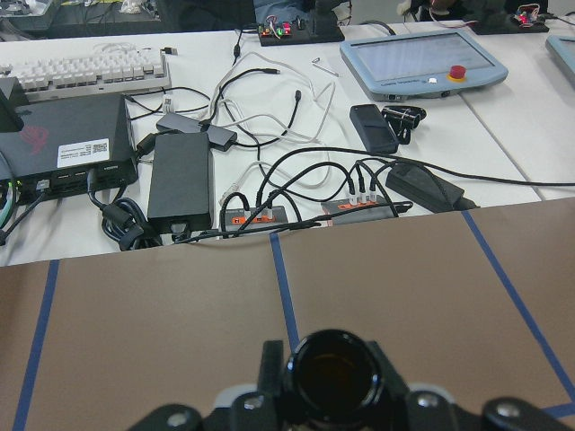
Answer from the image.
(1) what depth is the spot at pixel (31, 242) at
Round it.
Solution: That's 22 inches.
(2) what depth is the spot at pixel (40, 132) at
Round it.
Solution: That's 25 inches.
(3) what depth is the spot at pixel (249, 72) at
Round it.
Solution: That's 34 inches.
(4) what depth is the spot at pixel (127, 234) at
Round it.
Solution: That's 21 inches.
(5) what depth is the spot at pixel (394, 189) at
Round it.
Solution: That's 25 inches.
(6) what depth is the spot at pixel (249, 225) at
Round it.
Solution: That's 22 inches.
